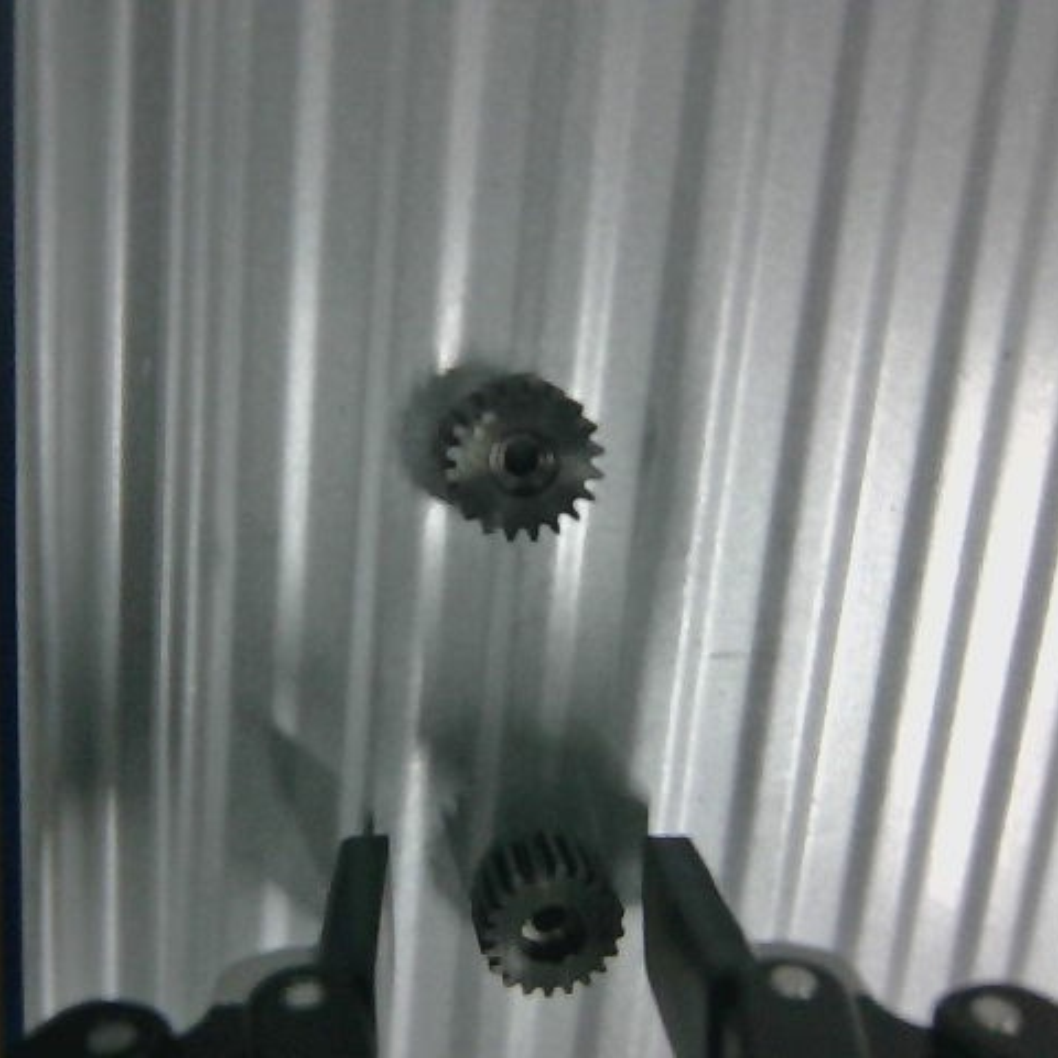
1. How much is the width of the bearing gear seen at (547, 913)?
I'd put it at 2.1 cm.
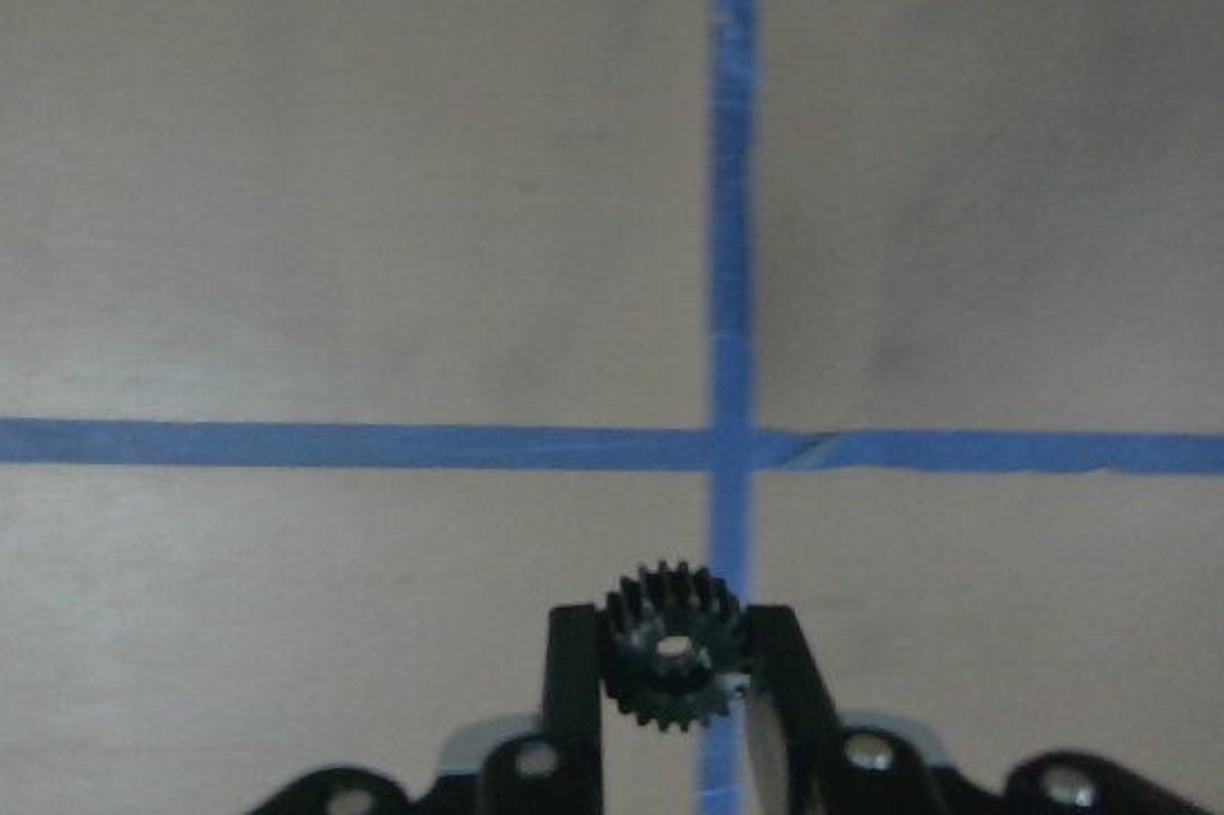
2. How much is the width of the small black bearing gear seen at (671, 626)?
I'd put it at 1.9 cm.
